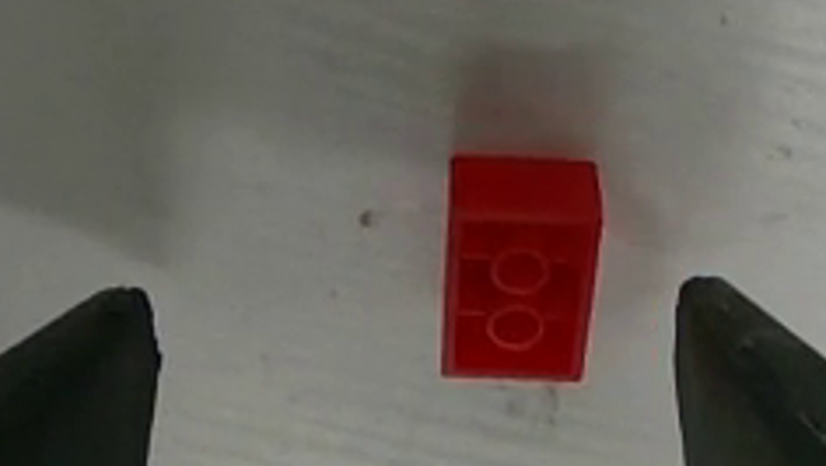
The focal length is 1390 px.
Please estimate the real-world length of the red lego, taking its longest visible dimension. Measure in centimeters.
=> 2.5
Teleop here, how wide is the red lego so I can set the jaws? Measure in centimeters.
=> 1.6
From where this photo was taken, how far away is the red lego? Measure in centimeters.
=> 14.2
